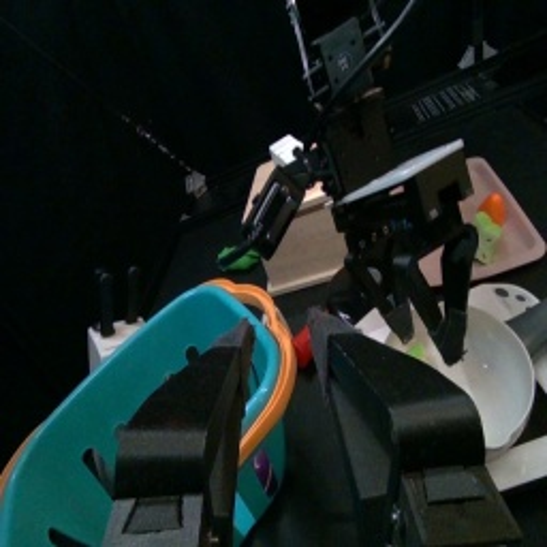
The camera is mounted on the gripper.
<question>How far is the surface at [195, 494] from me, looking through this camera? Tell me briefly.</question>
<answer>Maybe 6.9 centimetres.</answer>
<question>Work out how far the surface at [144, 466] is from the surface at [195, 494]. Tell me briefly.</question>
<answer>Around 1.1 centimetres.</answer>
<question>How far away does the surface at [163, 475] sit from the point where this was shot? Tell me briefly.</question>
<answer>Estimated at 6.9 centimetres.</answer>
